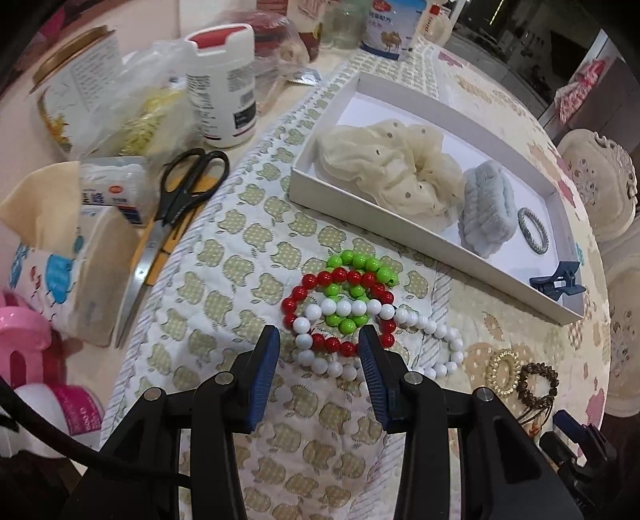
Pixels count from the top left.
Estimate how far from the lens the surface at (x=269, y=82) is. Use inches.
8.4 inches.
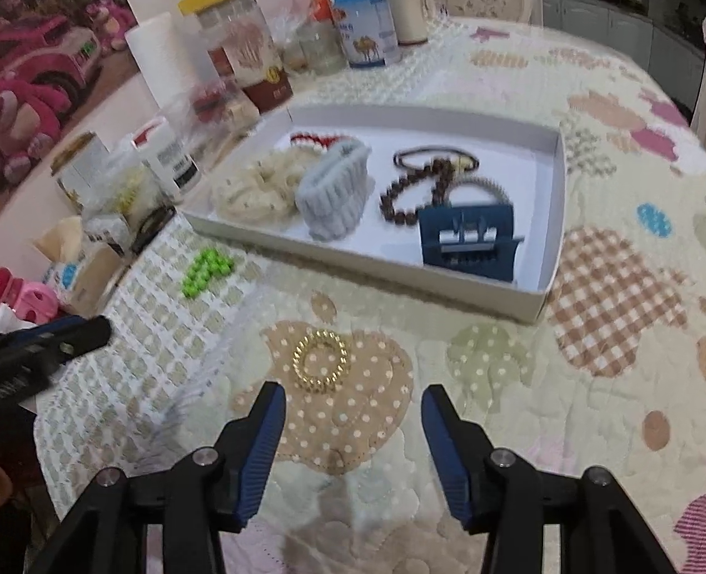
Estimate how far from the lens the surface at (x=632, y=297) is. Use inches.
7.4 inches.
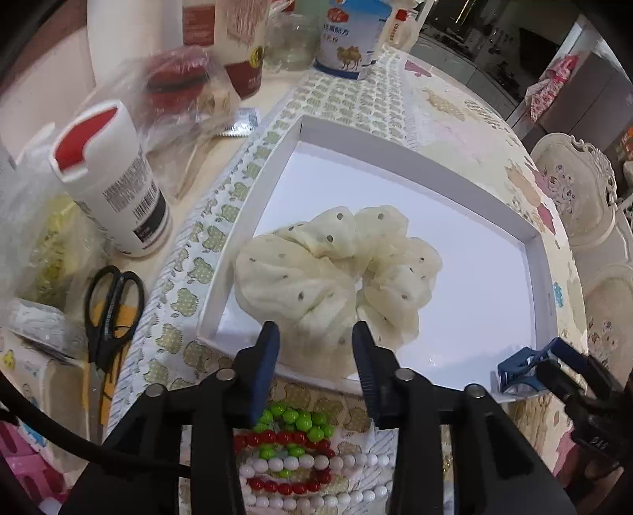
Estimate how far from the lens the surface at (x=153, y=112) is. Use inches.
5.8 inches.
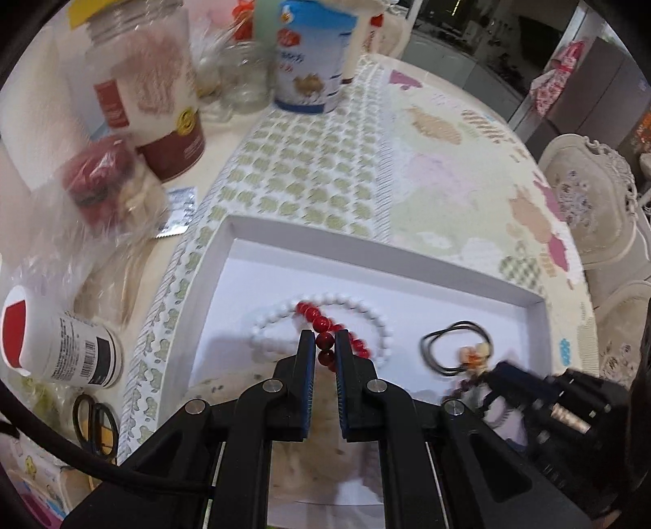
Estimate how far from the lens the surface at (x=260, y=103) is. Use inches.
11.7 inches.
